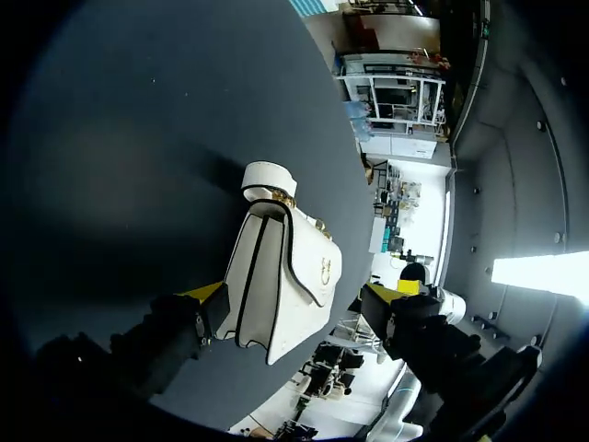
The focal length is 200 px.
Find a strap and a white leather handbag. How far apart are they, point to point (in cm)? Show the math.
Strap: pixel (264, 177), depth ≈ 13.1 cm
White leather handbag: pixel (282, 273), depth ≈ 14.1 cm
Gap across the image ≈ 7.1 cm
Depth gap = 14.1 - 13.1 = 1.0 cm
Total distance = √(gap across the image² + depth gap²) = √(7.1² + 1.0²) = 7.2 cm
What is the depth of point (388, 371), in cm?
382.2
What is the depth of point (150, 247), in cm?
9.8
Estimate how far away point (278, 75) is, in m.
0.181
